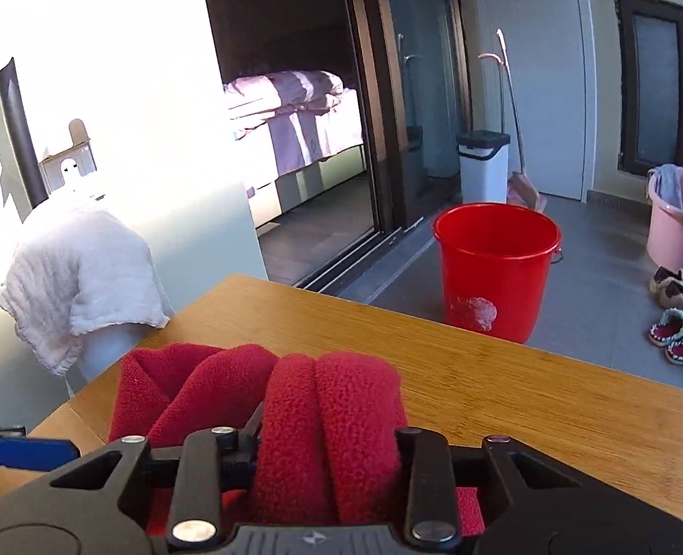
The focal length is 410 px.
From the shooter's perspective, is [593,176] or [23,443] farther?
[593,176]

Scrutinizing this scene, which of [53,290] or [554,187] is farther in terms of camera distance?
[554,187]

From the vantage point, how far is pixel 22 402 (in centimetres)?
52.4

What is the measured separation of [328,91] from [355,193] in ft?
2.041

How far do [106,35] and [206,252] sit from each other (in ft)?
1.592

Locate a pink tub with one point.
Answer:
(673,241)

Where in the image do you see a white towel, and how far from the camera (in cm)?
[80, 279], 34.1 cm

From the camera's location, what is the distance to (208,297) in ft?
1.590

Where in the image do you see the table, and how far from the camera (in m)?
(554, 398), 0.283 m

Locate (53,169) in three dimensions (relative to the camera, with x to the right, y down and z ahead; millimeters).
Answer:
(-448, -184, 516)

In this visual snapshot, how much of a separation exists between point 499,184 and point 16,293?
1.908 m

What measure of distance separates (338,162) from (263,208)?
632 millimetres

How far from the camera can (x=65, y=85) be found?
19.42 inches

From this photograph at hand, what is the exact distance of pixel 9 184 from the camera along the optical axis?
465 millimetres

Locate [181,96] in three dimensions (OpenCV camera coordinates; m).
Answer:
(-0.296, -0.351, 0.682)

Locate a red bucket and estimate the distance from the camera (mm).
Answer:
(495, 268), 944 mm

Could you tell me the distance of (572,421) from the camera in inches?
10.25

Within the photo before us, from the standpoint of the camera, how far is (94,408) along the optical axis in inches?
13.20

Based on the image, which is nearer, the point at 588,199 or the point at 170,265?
the point at 170,265

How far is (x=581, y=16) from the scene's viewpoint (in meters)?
1.503

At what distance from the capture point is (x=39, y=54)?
0.440 m
